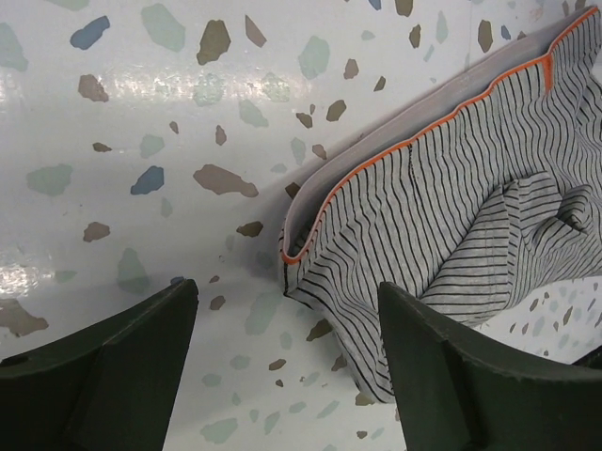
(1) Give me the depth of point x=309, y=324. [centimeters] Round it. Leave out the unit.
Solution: 21
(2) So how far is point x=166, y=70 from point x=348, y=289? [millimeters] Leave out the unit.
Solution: 144
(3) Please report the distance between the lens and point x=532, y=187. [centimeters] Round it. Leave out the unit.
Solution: 27
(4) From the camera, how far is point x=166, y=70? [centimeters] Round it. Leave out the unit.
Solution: 15
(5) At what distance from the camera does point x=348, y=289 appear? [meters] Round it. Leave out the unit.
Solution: 0.21
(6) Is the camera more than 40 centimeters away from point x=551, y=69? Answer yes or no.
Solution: No
